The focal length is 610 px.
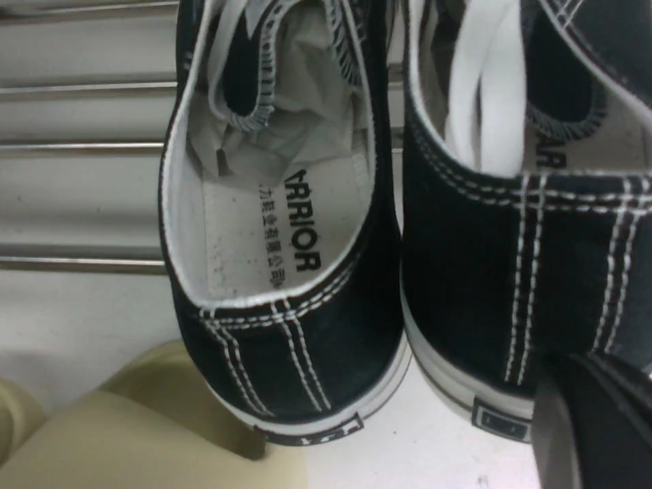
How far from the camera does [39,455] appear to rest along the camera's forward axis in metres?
0.21

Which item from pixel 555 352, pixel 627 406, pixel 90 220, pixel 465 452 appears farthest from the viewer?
pixel 90 220

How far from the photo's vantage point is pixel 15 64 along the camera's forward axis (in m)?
0.36

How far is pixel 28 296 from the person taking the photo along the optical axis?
0.31 metres

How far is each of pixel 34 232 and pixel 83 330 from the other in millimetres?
67

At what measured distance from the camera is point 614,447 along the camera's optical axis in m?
0.08

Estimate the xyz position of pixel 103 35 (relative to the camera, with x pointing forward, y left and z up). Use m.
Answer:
(0.362, 0.130, 0.122)

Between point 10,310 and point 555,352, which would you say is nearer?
point 555,352

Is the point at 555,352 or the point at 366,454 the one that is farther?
the point at 366,454

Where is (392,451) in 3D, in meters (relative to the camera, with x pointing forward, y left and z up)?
(0.253, -0.028, -0.085)

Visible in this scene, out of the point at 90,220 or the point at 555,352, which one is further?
the point at 90,220

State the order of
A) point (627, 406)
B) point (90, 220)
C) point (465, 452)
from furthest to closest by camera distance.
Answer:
point (90, 220)
point (465, 452)
point (627, 406)

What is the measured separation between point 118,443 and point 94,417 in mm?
16

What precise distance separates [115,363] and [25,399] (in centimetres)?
4.1

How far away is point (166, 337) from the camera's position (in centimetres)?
29.6

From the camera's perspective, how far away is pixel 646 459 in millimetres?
77

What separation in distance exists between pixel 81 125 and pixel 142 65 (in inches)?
1.89

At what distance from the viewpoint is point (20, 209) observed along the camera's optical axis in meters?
0.34

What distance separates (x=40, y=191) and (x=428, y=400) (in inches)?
9.31

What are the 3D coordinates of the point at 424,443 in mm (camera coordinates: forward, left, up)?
(253, -41, -82)

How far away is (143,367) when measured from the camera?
0.26 meters

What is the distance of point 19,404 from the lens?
272 millimetres
